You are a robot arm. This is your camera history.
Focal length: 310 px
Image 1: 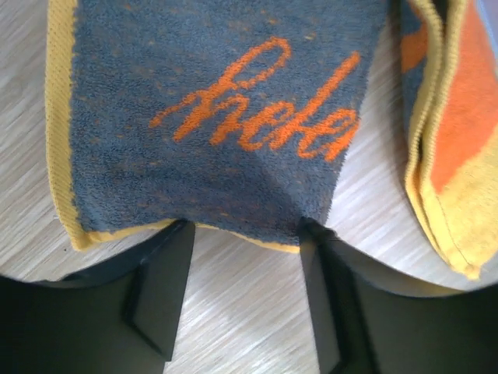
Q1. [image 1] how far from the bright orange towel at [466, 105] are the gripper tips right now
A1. about 126mm

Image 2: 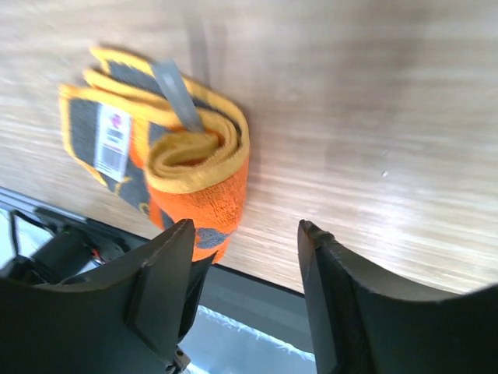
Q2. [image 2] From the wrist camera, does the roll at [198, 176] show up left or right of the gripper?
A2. left

